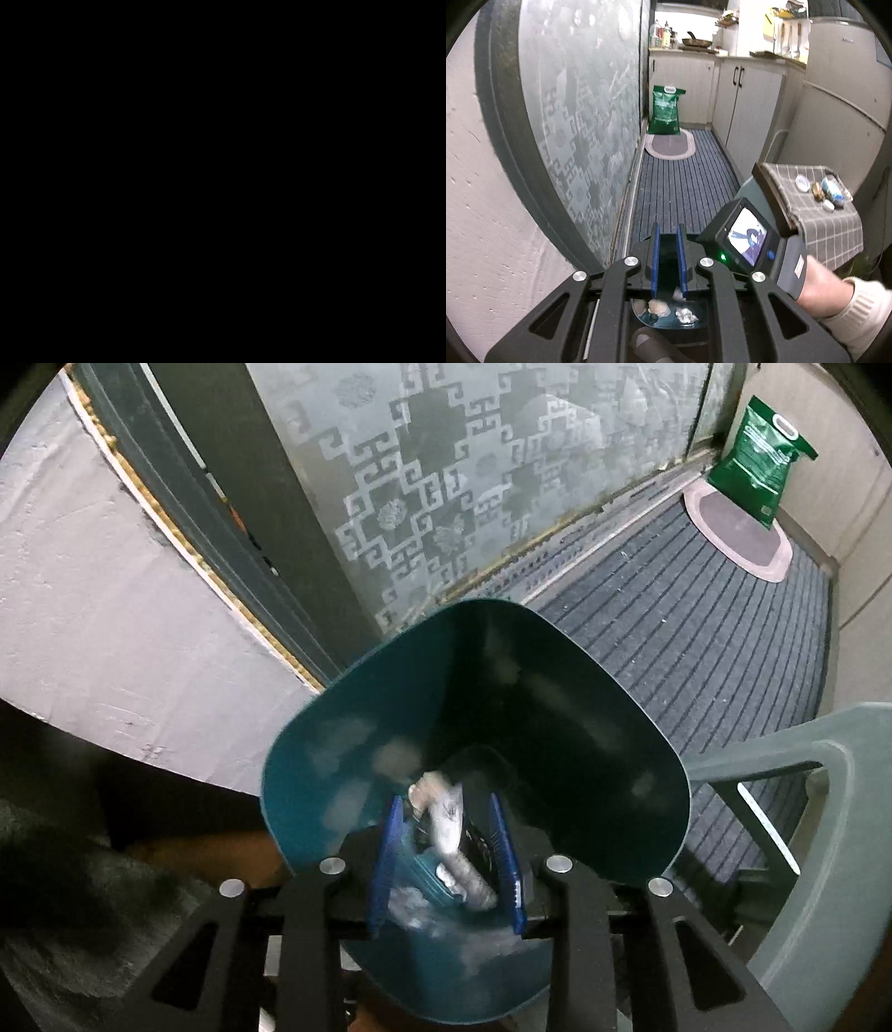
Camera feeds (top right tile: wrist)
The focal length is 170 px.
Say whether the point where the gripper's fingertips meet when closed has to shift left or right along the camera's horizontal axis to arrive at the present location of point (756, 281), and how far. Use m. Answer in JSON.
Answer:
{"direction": "right", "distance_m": 0.041}

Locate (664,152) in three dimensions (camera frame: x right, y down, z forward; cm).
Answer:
(-2.7, -22.6, 119.2)

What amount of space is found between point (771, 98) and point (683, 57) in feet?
2.948

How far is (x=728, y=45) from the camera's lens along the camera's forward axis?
1163 millimetres

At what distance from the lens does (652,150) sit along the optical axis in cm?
120.5

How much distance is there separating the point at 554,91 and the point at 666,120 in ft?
4.062

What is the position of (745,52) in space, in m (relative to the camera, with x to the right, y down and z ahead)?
(0.654, -1.114, 1.003)

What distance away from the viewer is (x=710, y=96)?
4.345ft

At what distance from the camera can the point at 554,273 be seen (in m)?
0.132

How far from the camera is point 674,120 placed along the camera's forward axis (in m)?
1.355

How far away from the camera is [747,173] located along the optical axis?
0.862 m

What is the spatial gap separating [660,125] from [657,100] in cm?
21.5

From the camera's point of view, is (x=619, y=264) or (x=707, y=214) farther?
(x=707, y=214)

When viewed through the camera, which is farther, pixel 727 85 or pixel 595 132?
pixel 727 85

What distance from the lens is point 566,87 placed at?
196 mm

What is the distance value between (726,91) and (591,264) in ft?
4.329

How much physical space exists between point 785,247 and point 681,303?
471mm

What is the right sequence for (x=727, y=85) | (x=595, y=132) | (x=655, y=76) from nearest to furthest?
(x=595, y=132)
(x=727, y=85)
(x=655, y=76)

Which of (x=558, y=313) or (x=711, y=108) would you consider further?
(x=711, y=108)

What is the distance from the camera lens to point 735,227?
0.497 ft

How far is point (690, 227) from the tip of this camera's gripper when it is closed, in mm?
642

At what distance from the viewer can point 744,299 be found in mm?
63

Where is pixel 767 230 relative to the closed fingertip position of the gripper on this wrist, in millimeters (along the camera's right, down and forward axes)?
(111, 15, 33)

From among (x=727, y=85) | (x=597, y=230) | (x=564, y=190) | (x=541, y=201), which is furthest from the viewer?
(x=727, y=85)

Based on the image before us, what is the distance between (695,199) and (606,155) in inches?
22.04

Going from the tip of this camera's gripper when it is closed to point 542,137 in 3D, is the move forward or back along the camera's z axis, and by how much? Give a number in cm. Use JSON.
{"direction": "forward", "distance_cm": 3.4}

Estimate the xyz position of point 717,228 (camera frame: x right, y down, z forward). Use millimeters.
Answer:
(46, 40, 149)
